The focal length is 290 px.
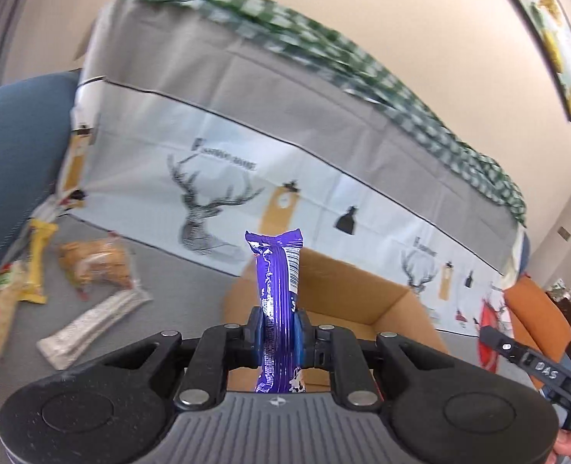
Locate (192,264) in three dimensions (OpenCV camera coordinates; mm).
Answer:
(-145, 50, 430)

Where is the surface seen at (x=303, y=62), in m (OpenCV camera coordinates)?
(0.036, -0.337, 0.497)

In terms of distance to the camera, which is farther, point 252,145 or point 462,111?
point 462,111

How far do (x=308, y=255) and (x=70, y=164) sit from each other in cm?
38.4

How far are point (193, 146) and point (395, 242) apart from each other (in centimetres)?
54.2

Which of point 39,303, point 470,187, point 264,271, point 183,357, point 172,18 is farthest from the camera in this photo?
point 470,187

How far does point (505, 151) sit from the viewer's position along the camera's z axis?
0.910 meters

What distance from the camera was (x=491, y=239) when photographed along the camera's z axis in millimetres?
917

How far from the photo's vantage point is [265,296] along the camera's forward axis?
147mm

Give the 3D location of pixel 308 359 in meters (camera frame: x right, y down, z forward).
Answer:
(0.009, 0.046, 0.097)

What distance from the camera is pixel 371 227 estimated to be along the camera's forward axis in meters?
0.685

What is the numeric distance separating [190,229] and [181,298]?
163 millimetres

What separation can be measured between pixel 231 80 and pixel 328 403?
549 millimetres

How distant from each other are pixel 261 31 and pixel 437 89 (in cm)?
61.3

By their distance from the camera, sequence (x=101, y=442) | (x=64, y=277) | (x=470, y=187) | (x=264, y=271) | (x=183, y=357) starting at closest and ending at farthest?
(x=101, y=442) < (x=183, y=357) < (x=264, y=271) < (x=64, y=277) < (x=470, y=187)

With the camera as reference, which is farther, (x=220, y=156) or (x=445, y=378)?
(x=220, y=156)

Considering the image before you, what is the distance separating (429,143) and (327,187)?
32.4cm

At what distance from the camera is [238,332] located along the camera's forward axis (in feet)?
0.338

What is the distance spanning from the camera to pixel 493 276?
0.991 m

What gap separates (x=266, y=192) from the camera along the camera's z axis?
567 millimetres

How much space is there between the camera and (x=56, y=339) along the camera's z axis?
0.672 feet

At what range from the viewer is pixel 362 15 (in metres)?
0.597

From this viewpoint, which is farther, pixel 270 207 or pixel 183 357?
pixel 270 207
